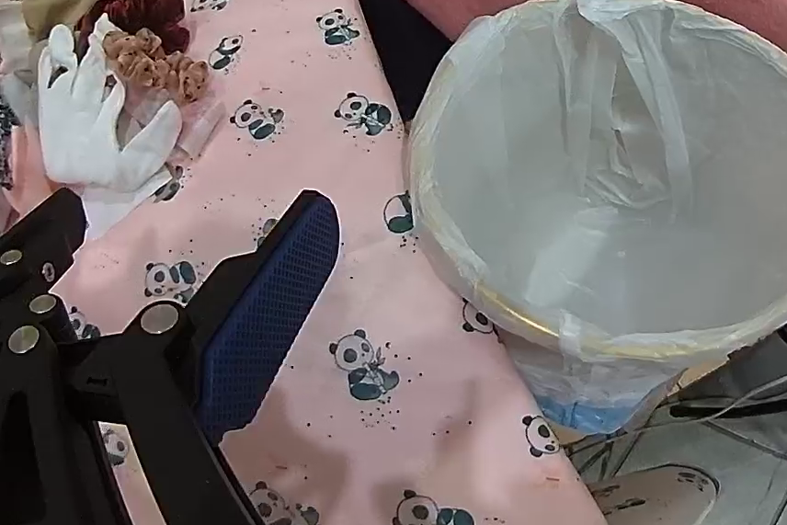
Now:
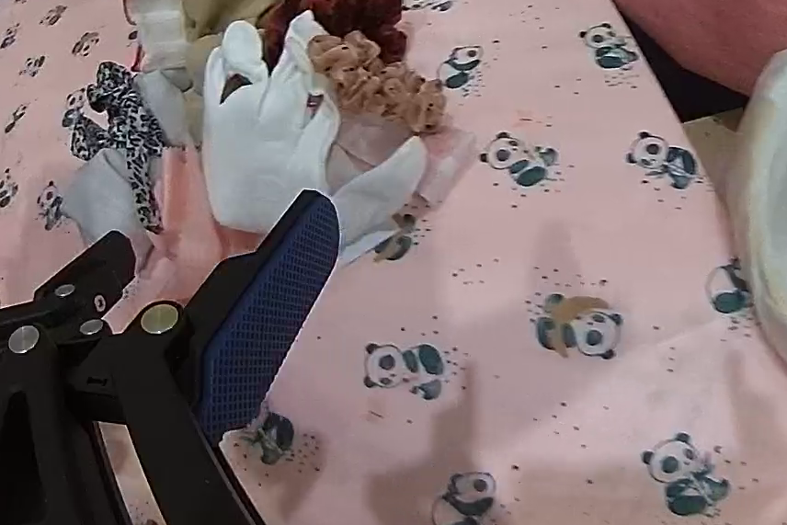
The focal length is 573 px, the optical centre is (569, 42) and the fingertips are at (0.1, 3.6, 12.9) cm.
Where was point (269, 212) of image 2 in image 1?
[81, 166]
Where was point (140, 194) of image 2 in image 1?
out of view
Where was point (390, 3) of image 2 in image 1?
[171, 5]
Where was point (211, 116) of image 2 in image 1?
[43, 99]
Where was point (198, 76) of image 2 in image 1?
[35, 72]
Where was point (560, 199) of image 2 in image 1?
[281, 147]
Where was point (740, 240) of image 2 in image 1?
[409, 173]
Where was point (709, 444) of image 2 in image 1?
[381, 340]
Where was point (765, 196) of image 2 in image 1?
[429, 138]
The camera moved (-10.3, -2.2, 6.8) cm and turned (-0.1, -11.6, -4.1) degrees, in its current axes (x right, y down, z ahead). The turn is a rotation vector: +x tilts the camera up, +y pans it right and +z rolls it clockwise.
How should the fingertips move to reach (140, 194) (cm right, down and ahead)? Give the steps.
Same point in image 1: out of view, so can't triangulate
Estimated depth ≈ 20.4 cm
Right of the camera ≈ -20.1 cm
Down from the camera ≈ 7.1 cm
From the fingertips = (right, down, depth) - fingertips = (-20.1, 7.1, 20.4) - (0.1, 3.6, 12.9) = (-20.2, 3.5, 7.5) cm
Between the fingers? no
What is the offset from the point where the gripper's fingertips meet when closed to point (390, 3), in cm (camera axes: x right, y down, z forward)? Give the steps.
Same point in image 1: (171, 5)
Lens distortion: too large to triangulate
Estimated depth ≈ 30.3 cm
Right of the camera ≈ -9.9 cm
Down from the camera ≈ -2.1 cm
From the fingertips = (right, down, depth) - fingertips = (-9.9, -2.1, 30.3) - (0.1, 3.6, 12.9) = (-10.0, -5.7, 17.4) cm
Between the fingers? no
